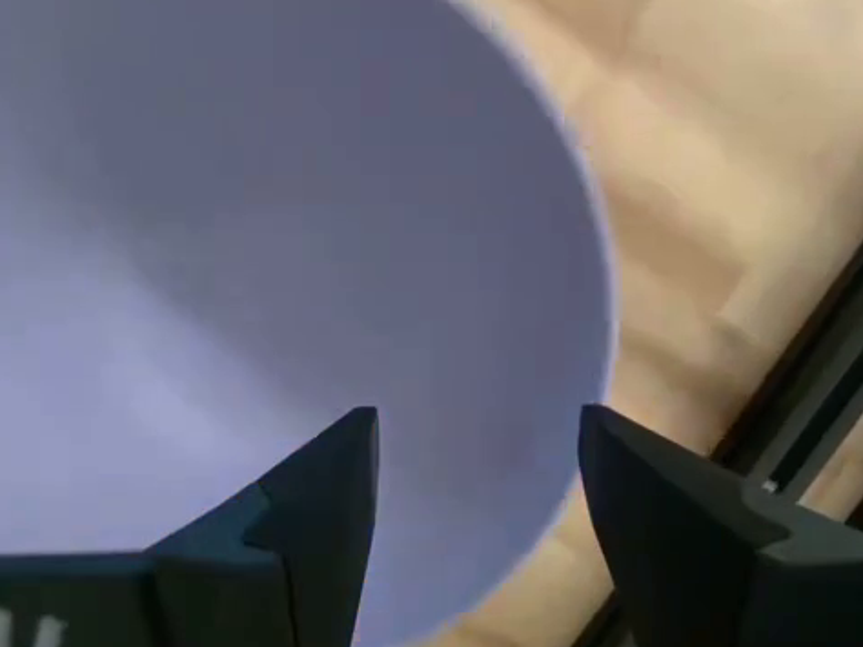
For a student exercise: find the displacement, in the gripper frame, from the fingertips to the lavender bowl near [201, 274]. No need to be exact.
8 cm left, 1 cm up, 8 cm forward
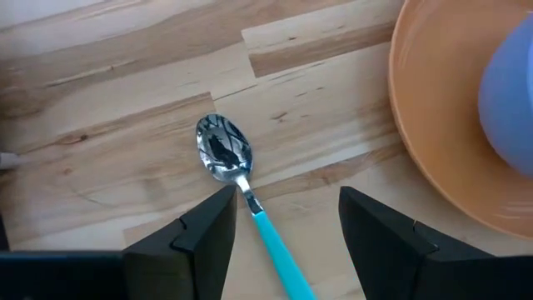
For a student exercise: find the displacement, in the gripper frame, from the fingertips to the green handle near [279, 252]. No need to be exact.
0 cm left, 9 cm down, 8 cm forward
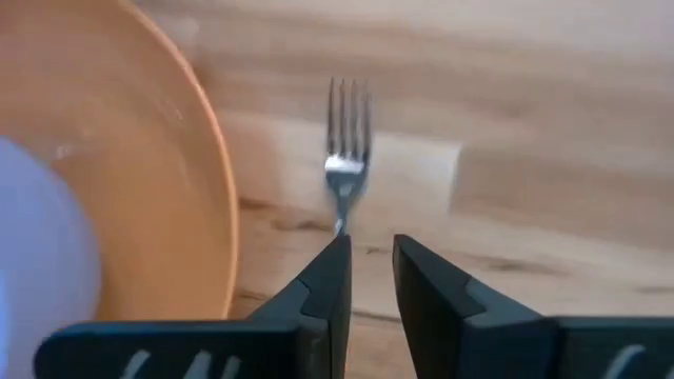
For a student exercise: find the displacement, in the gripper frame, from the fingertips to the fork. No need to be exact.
1 cm left, 2 cm up, 7 cm forward
